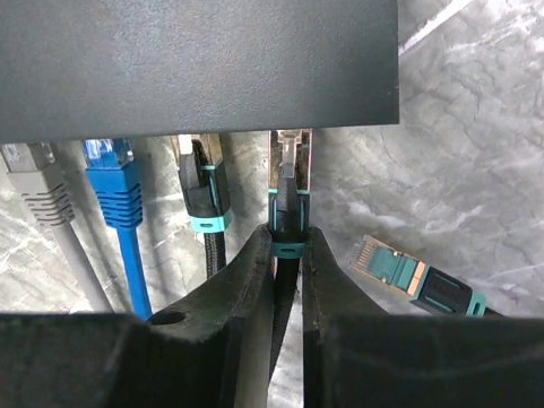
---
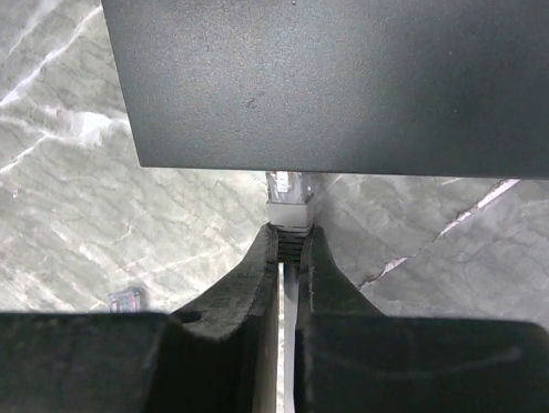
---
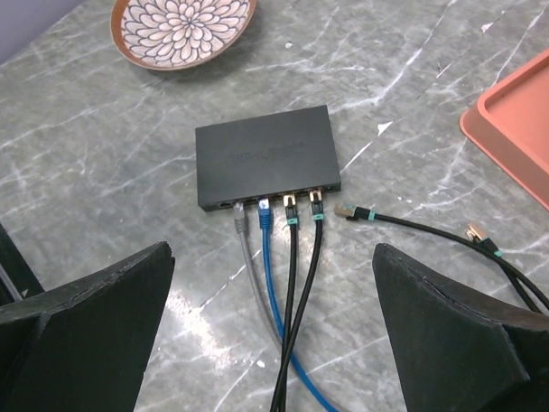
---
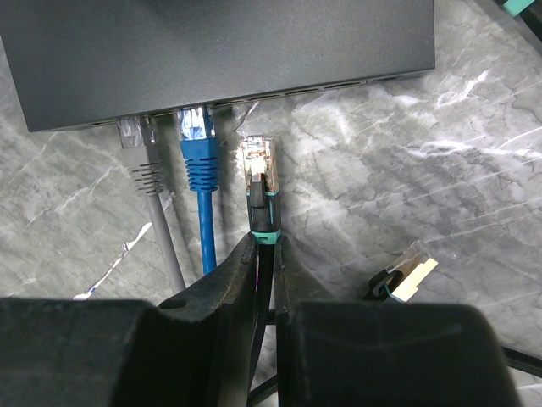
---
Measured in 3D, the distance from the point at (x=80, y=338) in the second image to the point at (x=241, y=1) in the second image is nine centimetres.
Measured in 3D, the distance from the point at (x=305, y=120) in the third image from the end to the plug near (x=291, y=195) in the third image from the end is three centimetres.
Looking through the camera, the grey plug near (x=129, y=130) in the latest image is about fourteen centimetres away.
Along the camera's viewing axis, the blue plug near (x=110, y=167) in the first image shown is fourteen centimetres out.
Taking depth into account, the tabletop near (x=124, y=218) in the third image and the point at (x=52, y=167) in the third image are fourteen centimetres apart.
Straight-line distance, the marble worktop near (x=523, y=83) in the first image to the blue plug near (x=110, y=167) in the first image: twelve centimetres.
